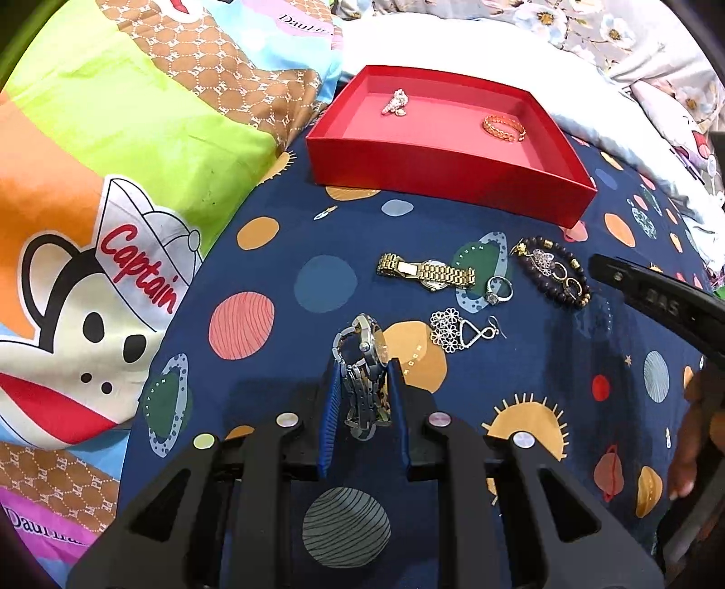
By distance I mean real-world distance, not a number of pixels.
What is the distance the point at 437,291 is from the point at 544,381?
9.3cm

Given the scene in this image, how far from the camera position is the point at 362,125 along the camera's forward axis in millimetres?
280

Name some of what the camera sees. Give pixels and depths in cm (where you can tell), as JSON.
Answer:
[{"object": "bead bracelet", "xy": [553, 272]}, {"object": "silver watch", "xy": [363, 358], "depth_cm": 11.8}, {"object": "cartoon-print pillow", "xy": [113, 226]}, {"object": "red box", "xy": [447, 179], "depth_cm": 19.4}, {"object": "flower earring", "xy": [456, 333], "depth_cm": 16.2}, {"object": "gold cuff bracelet", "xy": [503, 127]}]

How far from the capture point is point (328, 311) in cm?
17.1

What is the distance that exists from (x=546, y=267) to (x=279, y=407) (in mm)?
208

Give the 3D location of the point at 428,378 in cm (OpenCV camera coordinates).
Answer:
(3.7, 4.7, 15.0)

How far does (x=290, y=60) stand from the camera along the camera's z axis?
0.862 ft

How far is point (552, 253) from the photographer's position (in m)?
0.19

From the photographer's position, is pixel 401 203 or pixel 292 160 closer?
pixel 401 203

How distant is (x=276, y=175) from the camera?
244 mm

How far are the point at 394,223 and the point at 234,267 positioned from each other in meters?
0.12

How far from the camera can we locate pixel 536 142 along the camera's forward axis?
25.6cm

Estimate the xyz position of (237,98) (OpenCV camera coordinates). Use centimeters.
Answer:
(-13.4, -21.0, 22.2)

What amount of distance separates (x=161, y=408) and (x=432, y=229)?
0.23m

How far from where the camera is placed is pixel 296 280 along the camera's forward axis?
0.601 ft

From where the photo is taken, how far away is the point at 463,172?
0.18m

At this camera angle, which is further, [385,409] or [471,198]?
[471,198]
